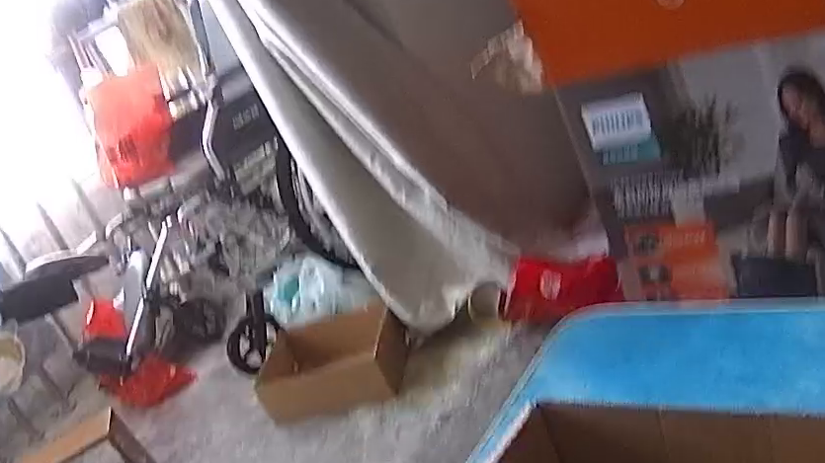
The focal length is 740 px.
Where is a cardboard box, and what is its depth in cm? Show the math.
Location: (349, 365)
Opposite edges: (255, 388), (406, 344)
Apparent size = √((406 - 255)² + (388 - 344)²) = 157 px
Physical size ≈ 34.5 cm
Distance = focal length · physical size / apparent size = 740 · 34.5 / 157 = 162.6 cm
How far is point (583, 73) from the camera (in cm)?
99.6
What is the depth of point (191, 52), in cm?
222.7
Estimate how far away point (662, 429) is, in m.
0.335
